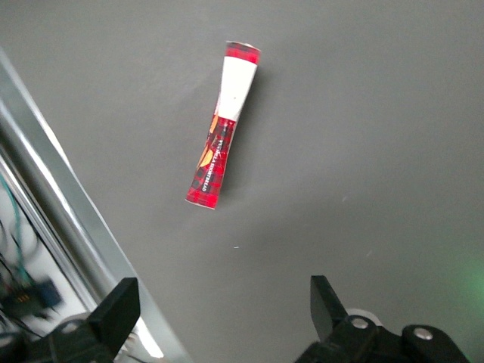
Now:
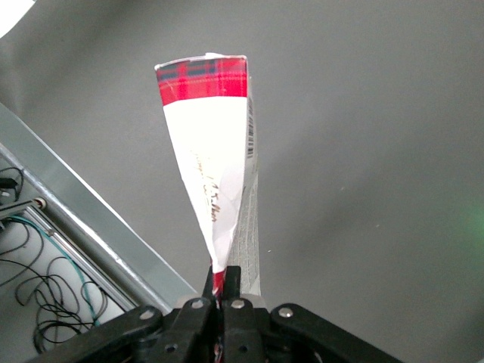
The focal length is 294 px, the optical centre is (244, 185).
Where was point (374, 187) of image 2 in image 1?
[380, 209]
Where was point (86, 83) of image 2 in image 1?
out of view
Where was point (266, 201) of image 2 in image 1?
[250, 188]
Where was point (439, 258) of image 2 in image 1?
[422, 308]
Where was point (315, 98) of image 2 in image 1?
[348, 82]
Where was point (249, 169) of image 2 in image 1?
moved
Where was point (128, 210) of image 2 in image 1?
[77, 148]
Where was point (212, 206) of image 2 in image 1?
moved
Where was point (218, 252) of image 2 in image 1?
moved
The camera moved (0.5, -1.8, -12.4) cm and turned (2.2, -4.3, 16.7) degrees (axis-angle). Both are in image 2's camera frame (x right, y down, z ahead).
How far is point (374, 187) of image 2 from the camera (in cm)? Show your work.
Same point in image 1: (380, 209)
Lens distortion: small
Without the rotation = (380, 209) rotated by (-2.2, 4.3, -16.7) degrees = (411, 176)
Shift in x = 411 - 374 = 37 px
Pixels from centre = 411 - 244 = 167 px
Depth = (focal length × move right - pixels from centre × move ahead) / shift = (294 × 0.5 - 167 × (-12.4)) / 37 = (147 - (-2070.8)) / 37 = 2217.8 / 37 = 59.9 cm
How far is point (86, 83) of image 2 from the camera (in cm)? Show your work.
Same point in image 1: out of view, so can't triangulate
Estimated depth ≈ 57.4 cm
